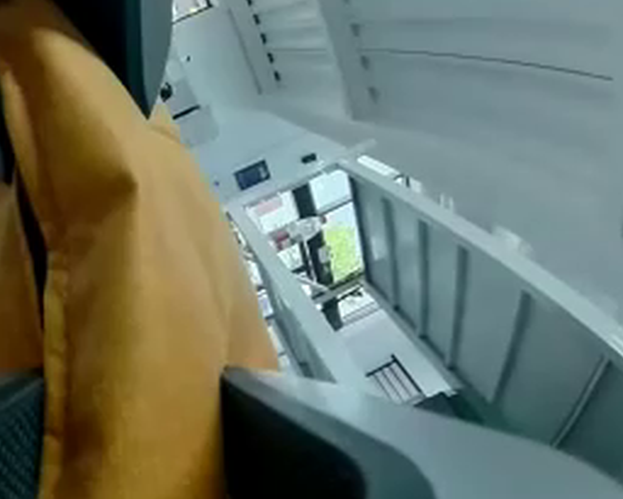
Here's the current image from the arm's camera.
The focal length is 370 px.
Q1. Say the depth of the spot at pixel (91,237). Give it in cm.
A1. The spot at pixel (91,237) appears at a camera distance of 8.2 centimetres.

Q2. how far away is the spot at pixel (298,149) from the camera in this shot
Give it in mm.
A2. From the viewpoint of this photo, the spot at pixel (298,149) is 4805 millimetres away.

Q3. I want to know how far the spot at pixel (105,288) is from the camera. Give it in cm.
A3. In this image, the depth of the spot at pixel (105,288) is roughly 8.0 centimetres.

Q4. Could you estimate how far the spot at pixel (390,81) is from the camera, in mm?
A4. The spot at pixel (390,81) is at a depth of 2567 millimetres.

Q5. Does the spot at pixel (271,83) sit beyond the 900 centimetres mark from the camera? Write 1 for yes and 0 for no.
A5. 0

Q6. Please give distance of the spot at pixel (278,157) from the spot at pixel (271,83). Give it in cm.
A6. The direct distance between the spot at pixel (278,157) and the spot at pixel (271,83) works out to 93.6 centimetres.

